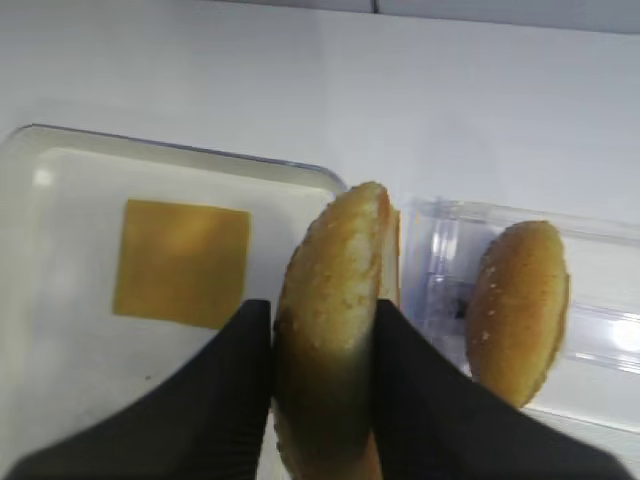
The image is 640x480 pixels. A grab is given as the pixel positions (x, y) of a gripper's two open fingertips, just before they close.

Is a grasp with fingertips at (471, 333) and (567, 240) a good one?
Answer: No

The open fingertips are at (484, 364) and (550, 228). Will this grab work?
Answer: No

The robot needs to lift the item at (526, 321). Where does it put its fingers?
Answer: [[457, 284], [575, 320]]

